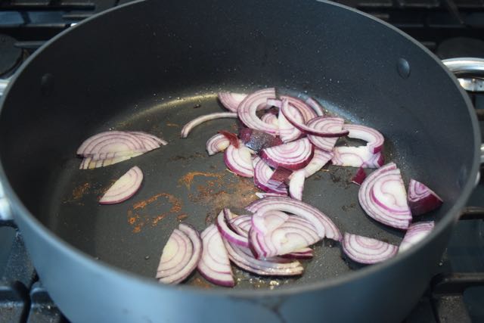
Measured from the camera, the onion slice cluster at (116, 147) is 592 millimeters away.
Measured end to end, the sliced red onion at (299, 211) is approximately 65 millimeters.
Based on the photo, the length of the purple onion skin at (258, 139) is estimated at 34 millimeters.
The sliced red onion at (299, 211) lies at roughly 539 millimeters from the camera.
